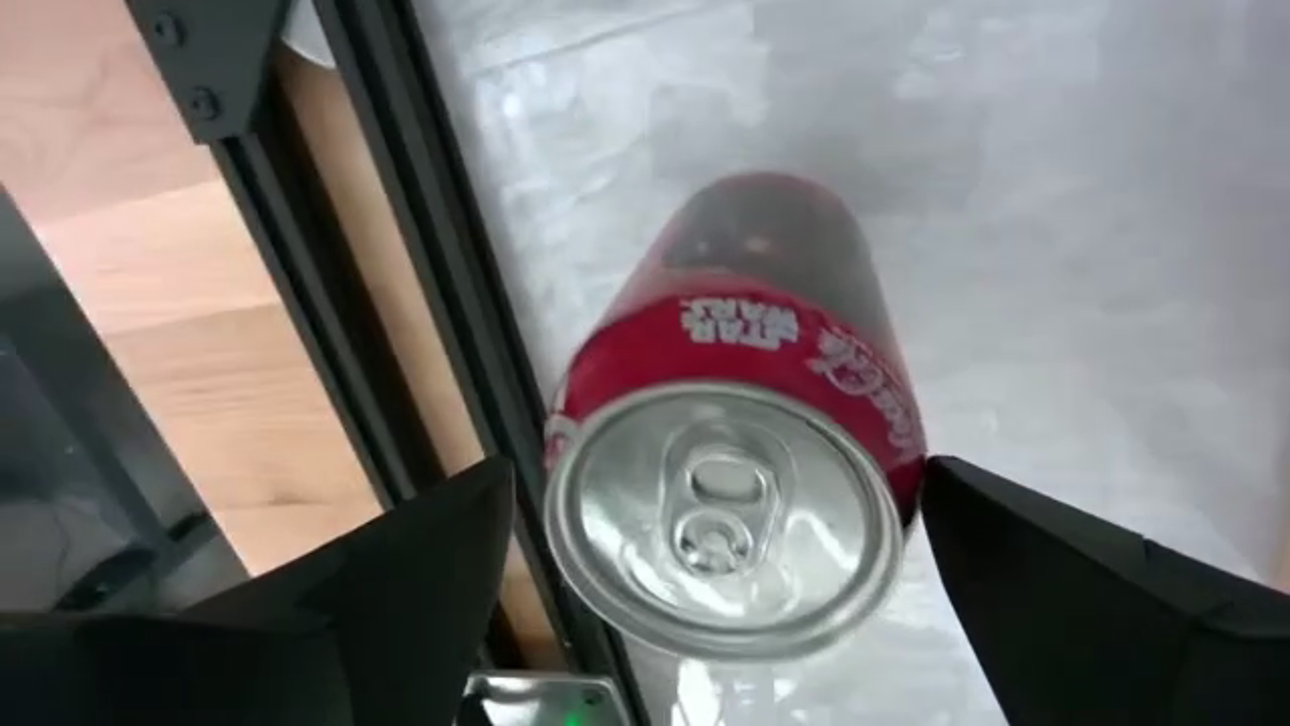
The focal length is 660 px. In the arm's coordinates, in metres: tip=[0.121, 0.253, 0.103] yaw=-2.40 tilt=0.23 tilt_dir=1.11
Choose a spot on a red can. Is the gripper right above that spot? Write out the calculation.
Red can: at (728, 505)
Spot straight below the gripper: (710, 483)
Gap right in the picture ≈ 0.005 m
Gap up in the picture ≈ 0.007 m (measured in the arm's xy plane; from this camera angle, the point appears below the landing spot)
Picture right, in the arm's axes = (cos(yaw), sin(yaw)) = (cos(-2.40), sin(-2.40)) = (-0.737, -0.675)
Picture up, in the arm's axes = (-sin(yaw), cos(yaw)) = (0.675, -0.737)
Move = gap right × picture right + gap up × picture up = 0.005 × (-0.737, -0.675) + 0.007 × (0.675, -0.737) = (0.001, -0.009) m
Target = tip + move = (0.121, 0.253) + (0.001, -0.009) = (0.122, 0.244) m
Distance to move = √(0.001² + (-0.009)²) = 0.009 m
Lined up (within 0.02 m)? 0.009 < 0.02, so yes
